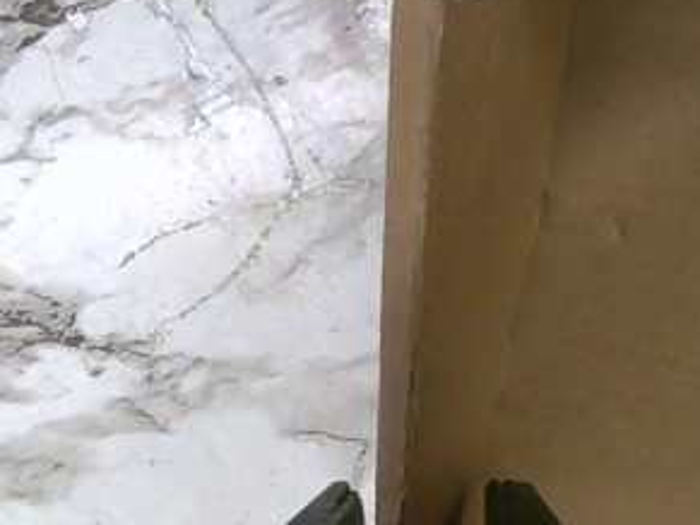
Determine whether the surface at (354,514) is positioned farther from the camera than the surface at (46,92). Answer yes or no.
No
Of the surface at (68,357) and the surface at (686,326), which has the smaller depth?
The surface at (686,326)
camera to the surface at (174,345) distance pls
Roughly 7.5 inches
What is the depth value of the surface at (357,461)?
Roughly 7.4 inches
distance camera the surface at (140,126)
Roughly 7.2 inches
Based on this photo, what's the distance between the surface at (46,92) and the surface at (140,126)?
Roughly 0.7 inches
